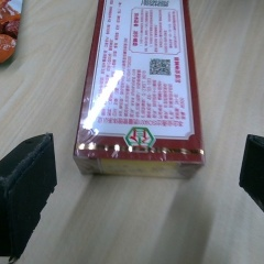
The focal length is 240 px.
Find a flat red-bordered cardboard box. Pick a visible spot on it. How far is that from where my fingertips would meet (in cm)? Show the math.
Where the fingertips would meet: at (148, 147), depth: about 11.4 cm
Flat red-bordered cardboard box: at (140, 83), depth: about 12.3 cm
Ahead = object depth - fingertip depth = 12.3 - 11.4 = 0.9 cm
Right of the fingertips: about -0.3 cm
Down from the fingertips: about -3.3 cm
Distance = sqrt(ahead^2 + right^2 + down^2) = sqrt(0.9^2 + (-0.3)^2 + (-3.3)^2) = 3.4 cm
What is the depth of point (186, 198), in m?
0.12
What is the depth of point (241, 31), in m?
0.17
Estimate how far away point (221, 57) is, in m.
0.16
